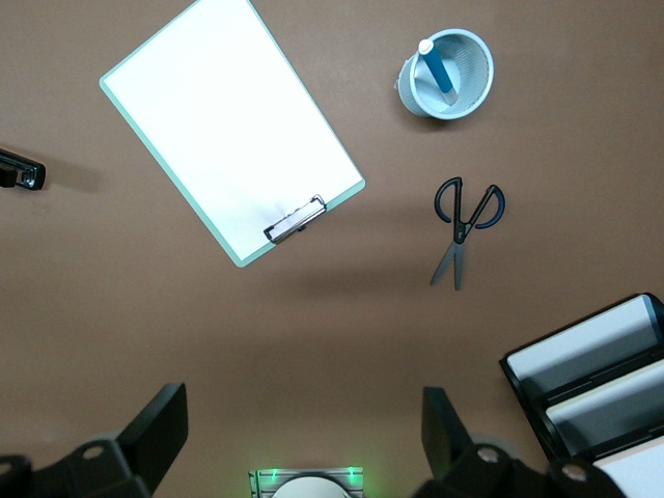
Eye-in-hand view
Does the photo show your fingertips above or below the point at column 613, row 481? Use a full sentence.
In the photo, the fingertips are above the point at column 613, row 481.
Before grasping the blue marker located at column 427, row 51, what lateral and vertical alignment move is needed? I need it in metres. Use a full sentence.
To line the gripper up with the blue marker located at column 427, row 51, it should move 0.11 m right and 0.23 m up.
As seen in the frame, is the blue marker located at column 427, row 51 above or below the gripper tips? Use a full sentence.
The blue marker located at column 427, row 51 appears above the gripper tips in the frame.
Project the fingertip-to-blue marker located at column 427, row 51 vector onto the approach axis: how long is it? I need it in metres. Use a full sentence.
In the gripper's forward direction, the gap from the tips to the blue marker located at column 427, row 51 measures 0.27 m.
